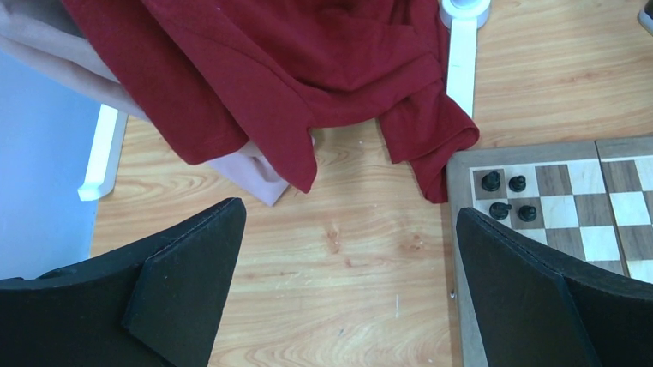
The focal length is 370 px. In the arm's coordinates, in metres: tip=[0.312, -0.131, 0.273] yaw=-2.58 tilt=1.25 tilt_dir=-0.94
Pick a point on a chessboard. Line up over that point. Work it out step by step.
Chessboard: pixel (600, 197)
Spot straight below the gripper: (400, 270)
Offset right in the picture ≈ 0.192 m
Offset up in the picture ≈ 0.062 m
Picture right, in the arm's axes = (cos(yaw), sin(yaw)) = (cos(-2.58), sin(-2.58)) = (-0.846, -0.533)
Picture up, in the arm's axes = (-sin(yaw), cos(yaw)) = (0.533, -0.846)
Move = offset right × picture right + offset up × picture up = 0.192 × (-0.846, -0.533) + 0.062 × (0.533, -0.846) = (-0.129, -0.155) m
Target = tip + move = (0.312, -0.131) + (-0.129, -0.155) = (0.183, -0.286) m
Distance to move = √((-0.129)² + (-0.155)²) = 0.202 m
Lined up before the move (within 0.02 m)? 0.202 ≥ 0.02, so no
